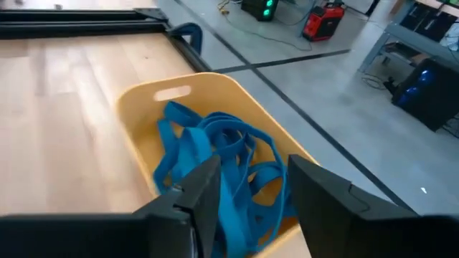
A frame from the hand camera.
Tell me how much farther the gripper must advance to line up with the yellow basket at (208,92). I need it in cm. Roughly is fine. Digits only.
20
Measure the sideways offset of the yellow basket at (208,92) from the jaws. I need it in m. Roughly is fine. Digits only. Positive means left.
0.04
